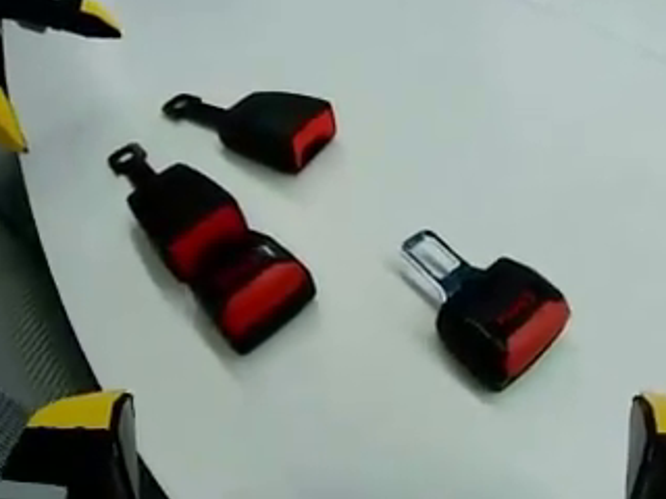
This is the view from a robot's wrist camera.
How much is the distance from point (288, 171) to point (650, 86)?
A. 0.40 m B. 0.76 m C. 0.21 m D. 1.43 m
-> A
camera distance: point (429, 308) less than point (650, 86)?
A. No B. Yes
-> B
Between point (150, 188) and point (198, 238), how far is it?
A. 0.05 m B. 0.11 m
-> A
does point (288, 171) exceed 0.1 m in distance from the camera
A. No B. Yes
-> B
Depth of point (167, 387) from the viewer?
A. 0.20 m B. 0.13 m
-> A
